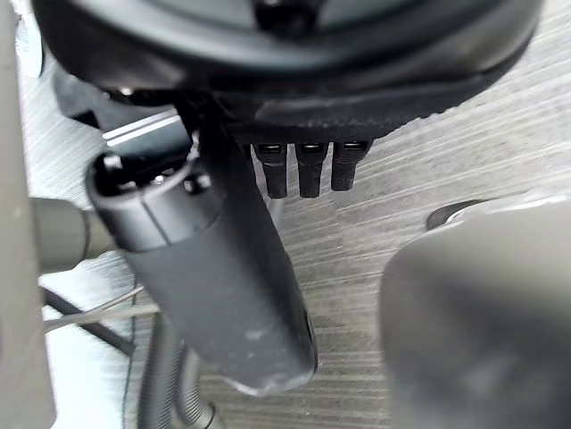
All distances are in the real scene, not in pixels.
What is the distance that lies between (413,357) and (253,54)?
6.26 inches

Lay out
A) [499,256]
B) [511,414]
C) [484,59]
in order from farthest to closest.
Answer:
[499,256], [511,414], [484,59]

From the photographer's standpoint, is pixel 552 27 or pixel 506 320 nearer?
pixel 506 320

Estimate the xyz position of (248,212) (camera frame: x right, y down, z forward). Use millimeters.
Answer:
(-10, -1, 67)

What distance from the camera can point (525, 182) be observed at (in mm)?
496

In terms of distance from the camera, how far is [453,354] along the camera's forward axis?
13.4 centimetres

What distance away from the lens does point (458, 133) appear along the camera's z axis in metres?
0.54

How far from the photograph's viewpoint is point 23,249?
18.5cm

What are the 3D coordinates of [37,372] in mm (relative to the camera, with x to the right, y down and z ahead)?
(-169, 103, 175)

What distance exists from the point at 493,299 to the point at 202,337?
0.14 metres

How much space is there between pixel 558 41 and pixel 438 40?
690 mm

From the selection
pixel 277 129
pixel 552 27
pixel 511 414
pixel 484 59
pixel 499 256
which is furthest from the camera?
pixel 552 27

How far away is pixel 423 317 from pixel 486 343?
30mm

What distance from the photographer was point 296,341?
0.09m

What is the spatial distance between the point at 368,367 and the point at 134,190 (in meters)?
0.72

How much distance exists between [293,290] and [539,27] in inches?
28.07

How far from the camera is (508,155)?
0.51 metres

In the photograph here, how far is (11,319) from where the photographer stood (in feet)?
0.54

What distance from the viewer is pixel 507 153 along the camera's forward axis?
50.8cm

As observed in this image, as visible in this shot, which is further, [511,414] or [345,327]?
[345,327]

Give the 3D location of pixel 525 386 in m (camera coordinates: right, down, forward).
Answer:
(0.102, 0.073, 0.113)

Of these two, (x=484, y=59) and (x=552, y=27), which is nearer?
(x=484, y=59)

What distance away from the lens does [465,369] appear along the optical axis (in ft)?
0.42
